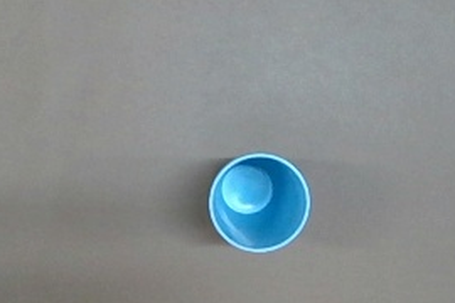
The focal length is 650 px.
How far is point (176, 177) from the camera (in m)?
0.616
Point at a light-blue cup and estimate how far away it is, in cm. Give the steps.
Location: (260, 197)
Endpoints: (209, 202), (309, 202)
Apparent size = 309 − 209 = 100 px
True size ≈ 9.1 cm
Depth = focal length × true size / apparent size = 650 × 9.1 / 100 = 59.1 cm
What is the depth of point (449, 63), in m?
0.599
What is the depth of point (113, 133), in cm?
61.2
